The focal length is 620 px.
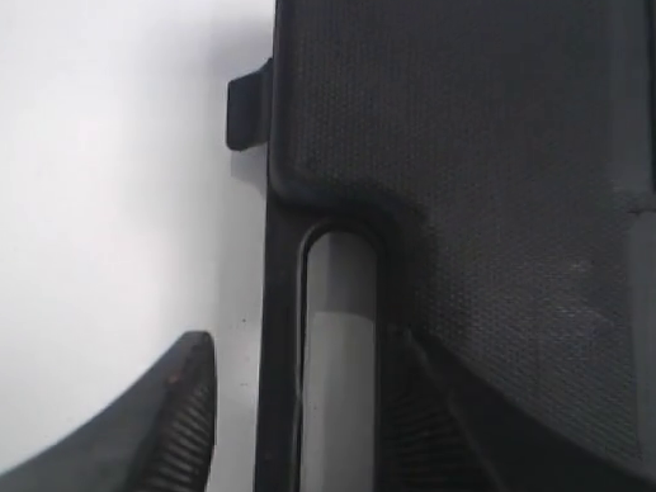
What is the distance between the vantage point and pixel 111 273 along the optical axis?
9.21 inches

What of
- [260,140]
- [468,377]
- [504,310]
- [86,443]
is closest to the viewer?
[86,443]

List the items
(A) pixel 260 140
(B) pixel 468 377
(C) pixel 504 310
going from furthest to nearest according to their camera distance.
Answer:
(A) pixel 260 140, (C) pixel 504 310, (B) pixel 468 377

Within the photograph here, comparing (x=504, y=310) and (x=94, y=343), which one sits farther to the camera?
(x=94, y=343)

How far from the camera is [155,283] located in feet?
0.77

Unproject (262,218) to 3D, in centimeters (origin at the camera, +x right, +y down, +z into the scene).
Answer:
(-2.5, -1.1, 23.9)

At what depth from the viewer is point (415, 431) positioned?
10.4 centimetres

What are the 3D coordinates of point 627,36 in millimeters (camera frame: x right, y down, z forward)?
(93, -65, 199)

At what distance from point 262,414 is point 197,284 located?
0.07 metres

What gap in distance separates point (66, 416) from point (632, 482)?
0.20m

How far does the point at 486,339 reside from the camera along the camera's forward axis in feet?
0.60

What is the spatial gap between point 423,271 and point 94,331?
0.13 m

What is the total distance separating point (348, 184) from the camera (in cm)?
18.6

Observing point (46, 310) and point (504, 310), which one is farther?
point (46, 310)

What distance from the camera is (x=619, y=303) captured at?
0.19 m

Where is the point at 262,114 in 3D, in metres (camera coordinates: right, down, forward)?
(-0.023, -0.046, 0.219)

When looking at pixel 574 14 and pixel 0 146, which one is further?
pixel 0 146

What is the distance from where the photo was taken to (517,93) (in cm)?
19.4

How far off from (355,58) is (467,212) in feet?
0.19

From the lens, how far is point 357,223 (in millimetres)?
198

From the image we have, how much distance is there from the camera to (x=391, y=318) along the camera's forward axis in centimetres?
19.1

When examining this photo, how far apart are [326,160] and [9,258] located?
13.2cm

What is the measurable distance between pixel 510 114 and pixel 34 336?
18.4 cm
